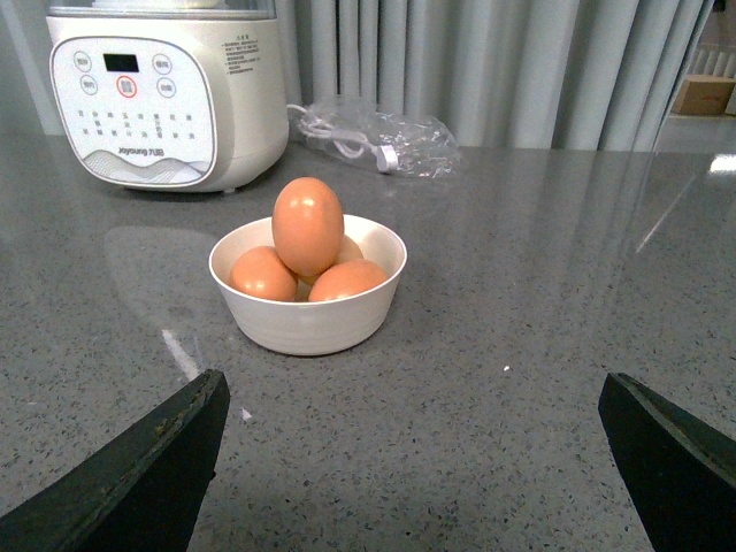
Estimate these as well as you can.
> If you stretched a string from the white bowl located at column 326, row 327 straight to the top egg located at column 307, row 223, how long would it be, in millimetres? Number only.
60
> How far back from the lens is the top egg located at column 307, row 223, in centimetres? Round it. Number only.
26
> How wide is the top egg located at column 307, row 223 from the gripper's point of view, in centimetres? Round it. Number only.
4
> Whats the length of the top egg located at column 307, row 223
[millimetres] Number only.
59
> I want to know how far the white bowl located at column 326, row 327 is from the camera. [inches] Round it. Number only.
10
